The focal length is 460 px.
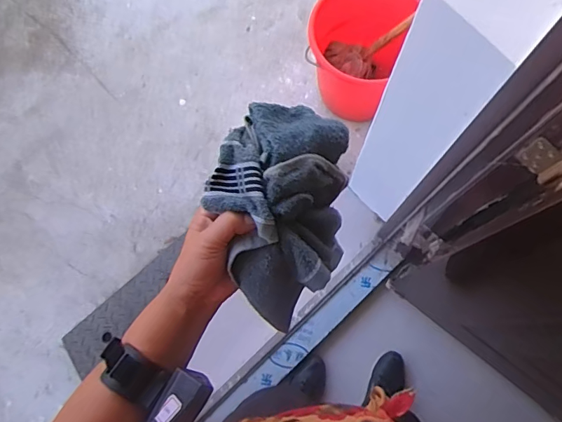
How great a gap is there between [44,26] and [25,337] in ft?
3.52

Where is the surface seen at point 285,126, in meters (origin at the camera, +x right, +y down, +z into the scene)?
(0.004, -0.078, 0.420)

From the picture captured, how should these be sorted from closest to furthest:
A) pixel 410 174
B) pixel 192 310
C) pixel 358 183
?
pixel 192 310
pixel 410 174
pixel 358 183

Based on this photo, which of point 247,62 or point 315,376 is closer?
point 315,376

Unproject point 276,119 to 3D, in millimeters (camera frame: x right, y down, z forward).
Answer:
(-4, -85, 426)

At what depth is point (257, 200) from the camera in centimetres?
38.7

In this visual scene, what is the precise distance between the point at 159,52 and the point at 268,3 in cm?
46.2

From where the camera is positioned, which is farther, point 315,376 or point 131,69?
point 131,69

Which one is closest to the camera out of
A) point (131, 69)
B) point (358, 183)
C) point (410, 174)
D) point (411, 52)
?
point (411, 52)

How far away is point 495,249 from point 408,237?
0.32 meters

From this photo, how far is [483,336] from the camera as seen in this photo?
1289 millimetres

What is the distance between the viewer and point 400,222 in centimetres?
110.2

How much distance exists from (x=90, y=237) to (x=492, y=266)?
1.25 metres

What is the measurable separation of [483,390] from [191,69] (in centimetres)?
140.9

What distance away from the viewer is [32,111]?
1.61 meters

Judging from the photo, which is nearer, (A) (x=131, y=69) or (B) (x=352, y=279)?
(B) (x=352, y=279)

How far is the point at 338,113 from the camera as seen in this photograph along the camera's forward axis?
1610 mm

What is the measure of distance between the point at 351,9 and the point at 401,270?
0.84 metres

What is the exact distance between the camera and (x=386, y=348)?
132.0 centimetres

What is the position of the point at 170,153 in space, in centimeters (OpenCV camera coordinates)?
(-38.9, -20.1, 160.5)

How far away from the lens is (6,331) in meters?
1.39

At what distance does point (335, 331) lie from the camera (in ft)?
4.30

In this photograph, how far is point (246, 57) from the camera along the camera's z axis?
169.8 cm
